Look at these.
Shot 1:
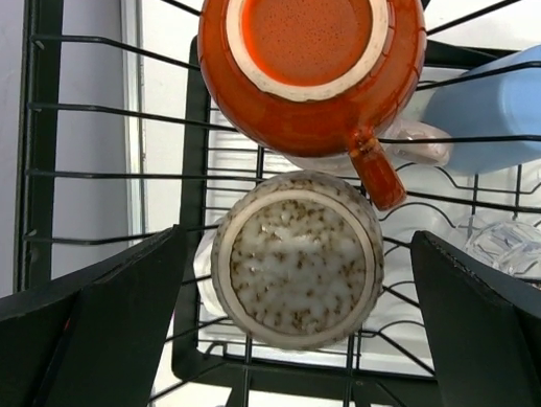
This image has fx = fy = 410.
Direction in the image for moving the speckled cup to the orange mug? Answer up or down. up
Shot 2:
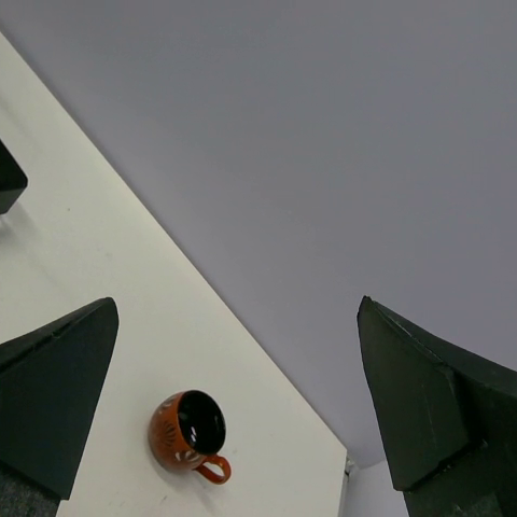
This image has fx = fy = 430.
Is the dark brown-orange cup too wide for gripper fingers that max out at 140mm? no
